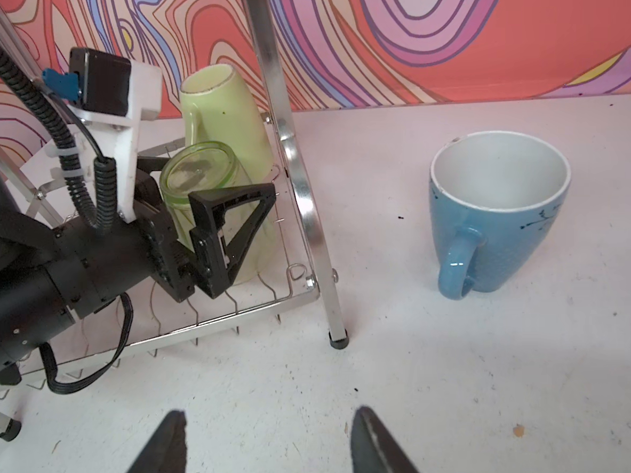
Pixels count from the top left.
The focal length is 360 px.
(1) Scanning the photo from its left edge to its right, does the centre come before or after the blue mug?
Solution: before
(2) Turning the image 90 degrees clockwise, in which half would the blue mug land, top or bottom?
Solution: bottom
